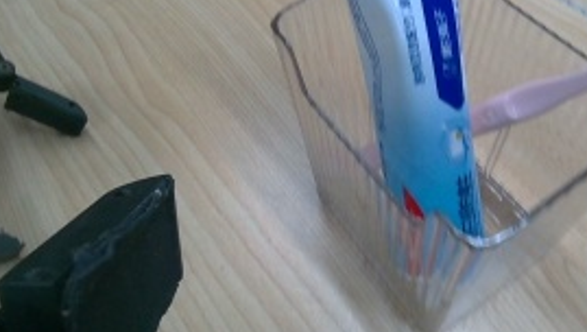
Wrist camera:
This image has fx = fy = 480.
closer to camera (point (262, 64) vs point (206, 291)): point (206, 291)
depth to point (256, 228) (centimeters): 24.4
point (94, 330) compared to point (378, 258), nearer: point (94, 330)
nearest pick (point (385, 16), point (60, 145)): point (385, 16)
